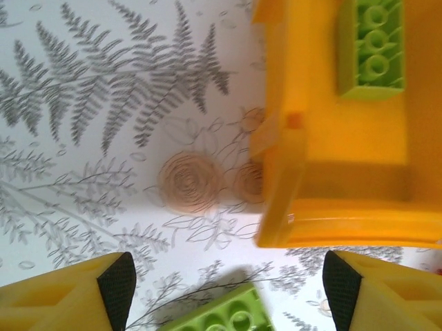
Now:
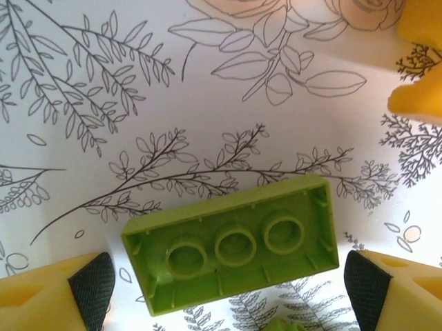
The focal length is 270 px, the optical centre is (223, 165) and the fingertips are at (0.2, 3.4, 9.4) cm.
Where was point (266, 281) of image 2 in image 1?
out of view
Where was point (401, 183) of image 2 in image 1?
[308, 274]
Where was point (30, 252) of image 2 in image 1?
out of view
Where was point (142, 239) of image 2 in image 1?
out of view
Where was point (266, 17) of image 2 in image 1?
[208, 209]
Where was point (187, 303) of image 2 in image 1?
out of view
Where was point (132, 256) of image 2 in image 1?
out of view
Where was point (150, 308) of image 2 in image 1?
out of view
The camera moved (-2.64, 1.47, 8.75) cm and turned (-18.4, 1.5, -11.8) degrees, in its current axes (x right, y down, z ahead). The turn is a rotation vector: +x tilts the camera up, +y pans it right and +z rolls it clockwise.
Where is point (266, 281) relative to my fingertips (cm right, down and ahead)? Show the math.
Same point in image 1: out of view, so can't triangulate
Depth by eye ≈ 9.1 cm
Right of the camera = (x - centre x) · depth / focal length = (266 - 223) · 9.1 / 270 = 1.4 cm
Down from the camera = (y - centre y) · depth / focal length = (281 - 165) · 9.1 / 270 = 3.9 cm
Offset = (right, down, depth) - fingertips = (1.4, 3.9, 9.1) - (0.2, 3.4, 9.4) = (1.2, 0.5, -0.3) cm
Between the fingers? yes
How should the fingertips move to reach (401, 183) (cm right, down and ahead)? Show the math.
Same point in image 1: (308, 274)
Lens distortion: small
With the camera's turn undone = (308, 274) rotated by (18.4, -1.5, 11.8) degrees = (280, 195)
Disparity in x = 280 - 401 = -121 px
Pixels from centre = 280 - 223 = 57 px
Depth = (focal length · move right - pixels from centre · move ahead) / disparity = (270 · (-2.64) - 57 · 8.75) / (-121) = (-712.8 - 498.75) / (-121) = -1211.55 / (-121) = 10.0 cm
Right of the camera = (x - centre x) · depth / focal length = (401 - 223) · 10.0 / 270 = 6.6 cm
Down from the camera = (y - centre y) · depth / focal length = (183 - 165) · 10.0 / 270 = 0.7 cm
Offset = (right, down, depth) - fingertips = (6.6, 0.7, 10.0) - (0.2, 3.4, 9.4) = (6.4, -2.7, 0.6) cm
Between the fingers? no
